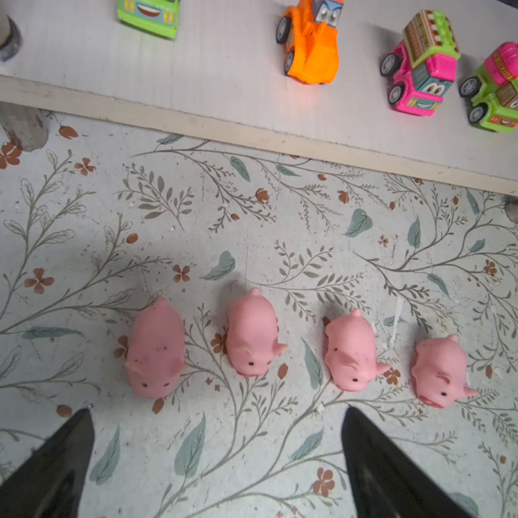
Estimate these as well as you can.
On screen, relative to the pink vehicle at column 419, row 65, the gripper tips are lower.
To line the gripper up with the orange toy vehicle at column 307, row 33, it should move 0.05 m to the right and 0.12 m up.
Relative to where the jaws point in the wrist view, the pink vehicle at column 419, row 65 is 0.11 m up.
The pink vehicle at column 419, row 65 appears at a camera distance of 0.18 m.
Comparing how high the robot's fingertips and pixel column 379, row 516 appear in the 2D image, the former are higher.
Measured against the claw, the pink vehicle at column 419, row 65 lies right.
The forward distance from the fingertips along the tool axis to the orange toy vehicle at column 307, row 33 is 0.14 m.
